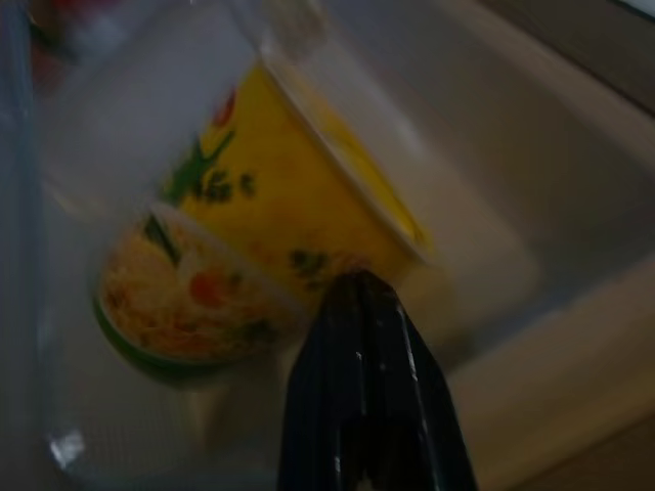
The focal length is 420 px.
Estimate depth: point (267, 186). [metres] 0.097 m
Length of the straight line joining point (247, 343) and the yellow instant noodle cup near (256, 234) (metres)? 0.027 m
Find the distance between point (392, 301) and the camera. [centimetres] 8.3 cm
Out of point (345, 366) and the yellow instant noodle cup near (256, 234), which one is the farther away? the yellow instant noodle cup near (256, 234)
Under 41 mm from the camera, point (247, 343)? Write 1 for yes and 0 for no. 0
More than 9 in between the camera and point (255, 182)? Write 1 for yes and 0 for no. 0
